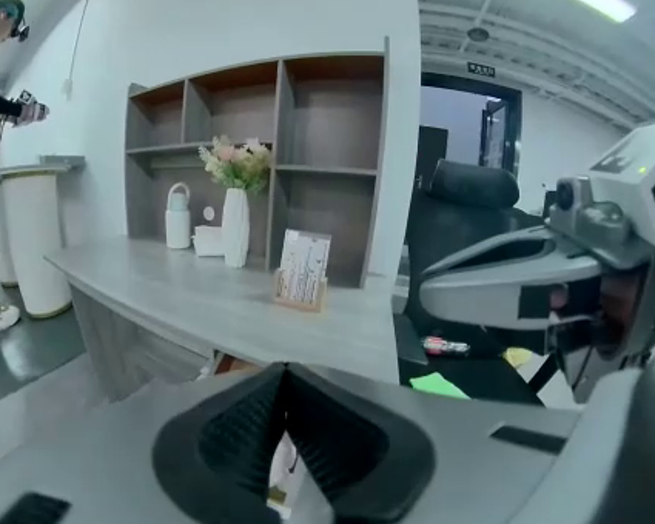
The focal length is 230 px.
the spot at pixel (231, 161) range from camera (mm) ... 487
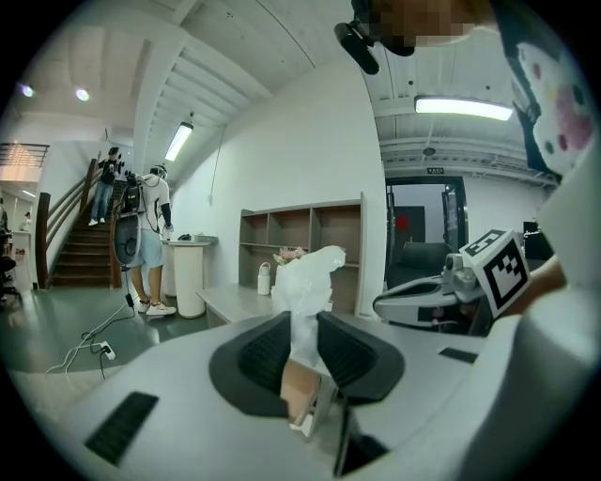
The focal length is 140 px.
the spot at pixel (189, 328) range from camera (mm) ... 922
